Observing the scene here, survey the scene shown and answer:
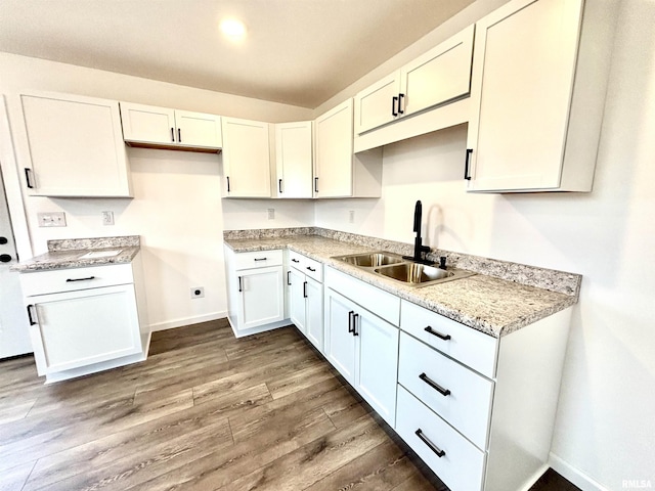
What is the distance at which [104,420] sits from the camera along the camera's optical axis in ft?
5.38

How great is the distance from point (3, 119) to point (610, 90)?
3.71 meters

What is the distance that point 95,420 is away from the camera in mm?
1640

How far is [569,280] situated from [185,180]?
3.01 m

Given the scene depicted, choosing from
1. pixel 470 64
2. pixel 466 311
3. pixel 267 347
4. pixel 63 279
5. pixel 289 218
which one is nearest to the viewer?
pixel 466 311

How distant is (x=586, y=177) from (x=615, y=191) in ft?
0.38

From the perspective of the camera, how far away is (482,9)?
1.46 m

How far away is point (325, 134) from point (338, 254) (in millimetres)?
1130

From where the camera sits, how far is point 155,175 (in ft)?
8.39

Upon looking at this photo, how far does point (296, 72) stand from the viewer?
7.57ft

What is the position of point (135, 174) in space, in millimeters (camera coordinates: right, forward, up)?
(-1769, 2482, 656)

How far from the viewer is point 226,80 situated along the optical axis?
2459 millimetres

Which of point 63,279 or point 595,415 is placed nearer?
point 595,415

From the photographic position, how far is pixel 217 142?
2.49m

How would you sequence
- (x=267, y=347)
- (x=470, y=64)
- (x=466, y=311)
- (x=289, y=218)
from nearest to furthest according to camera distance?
(x=466, y=311), (x=470, y=64), (x=267, y=347), (x=289, y=218)

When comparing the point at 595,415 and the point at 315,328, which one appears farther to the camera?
the point at 315,328

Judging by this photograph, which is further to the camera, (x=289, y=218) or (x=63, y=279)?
(x=289, y=218)

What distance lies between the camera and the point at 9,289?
222 cm

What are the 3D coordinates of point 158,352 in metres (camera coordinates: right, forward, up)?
(-1.50, 2.38, -0.94)

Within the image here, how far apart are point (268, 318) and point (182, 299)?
987mm

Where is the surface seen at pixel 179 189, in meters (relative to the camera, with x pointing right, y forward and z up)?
(-1.47, 2.67, 0.55)

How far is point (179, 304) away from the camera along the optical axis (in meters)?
2.83

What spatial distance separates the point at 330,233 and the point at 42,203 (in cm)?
252
